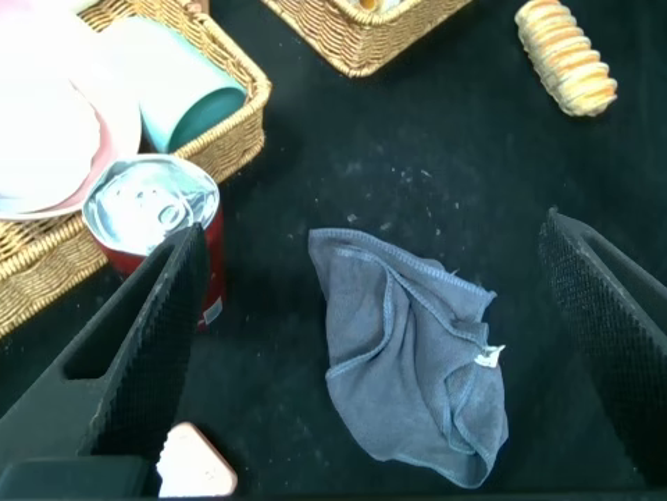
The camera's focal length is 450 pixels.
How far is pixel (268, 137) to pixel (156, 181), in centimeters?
I'd say 20.3 cm.
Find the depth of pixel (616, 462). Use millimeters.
About 346 mm from the camera.
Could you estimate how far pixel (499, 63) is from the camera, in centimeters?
It's 48.2 cm away.
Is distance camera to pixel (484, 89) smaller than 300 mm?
no
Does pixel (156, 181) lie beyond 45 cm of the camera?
no
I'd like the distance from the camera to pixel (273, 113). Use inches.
15.9 in.
